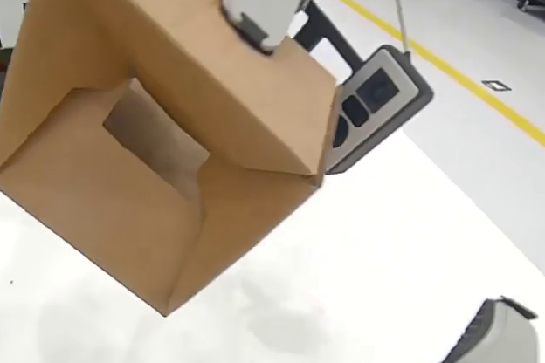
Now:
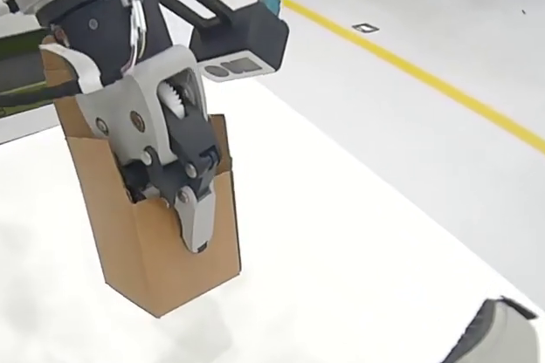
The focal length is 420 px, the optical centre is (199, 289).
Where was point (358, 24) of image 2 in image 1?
[489, 81]
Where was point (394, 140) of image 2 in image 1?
[509, 210]
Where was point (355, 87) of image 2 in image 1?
[474, 146]
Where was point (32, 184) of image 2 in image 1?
hidden
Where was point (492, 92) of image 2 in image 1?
out of view
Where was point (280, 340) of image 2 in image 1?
out of view
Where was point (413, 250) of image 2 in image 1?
out of view
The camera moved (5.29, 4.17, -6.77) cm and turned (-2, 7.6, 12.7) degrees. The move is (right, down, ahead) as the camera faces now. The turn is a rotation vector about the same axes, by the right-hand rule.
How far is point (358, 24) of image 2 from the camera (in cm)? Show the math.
In image 1: (489, 81)
Lens distortion: too large to triangulate
Depth by eye ≈ 232.0 cm
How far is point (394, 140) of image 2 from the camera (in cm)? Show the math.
In image 1: (509, 210)
Lens distortion: too large to triangulate
Depth by eye ≈ 163.2 cm
